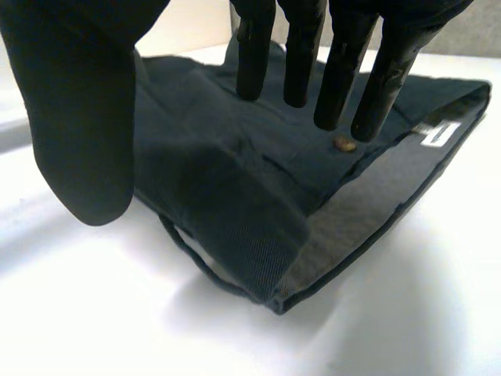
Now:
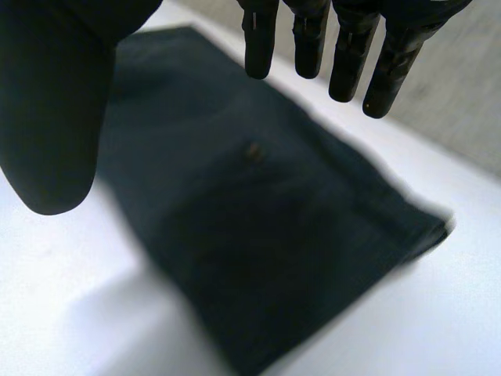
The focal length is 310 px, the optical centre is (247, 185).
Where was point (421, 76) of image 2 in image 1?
out of view
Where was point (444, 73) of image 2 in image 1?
out of view
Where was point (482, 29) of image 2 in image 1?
out of view
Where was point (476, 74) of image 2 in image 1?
out of view
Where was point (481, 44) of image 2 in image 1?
out of view
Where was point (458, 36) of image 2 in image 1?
out of view
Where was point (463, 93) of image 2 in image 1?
out of view
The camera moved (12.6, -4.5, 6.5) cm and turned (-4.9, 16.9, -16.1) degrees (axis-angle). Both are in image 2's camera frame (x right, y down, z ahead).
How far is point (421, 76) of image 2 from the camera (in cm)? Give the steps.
In image 1: out of view, so can't triangulate
Depth ≈ 54.7 cm
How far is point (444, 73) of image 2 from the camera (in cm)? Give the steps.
In image 1: out of view, so can't triangulate
Depth ≈ 52.7 cm
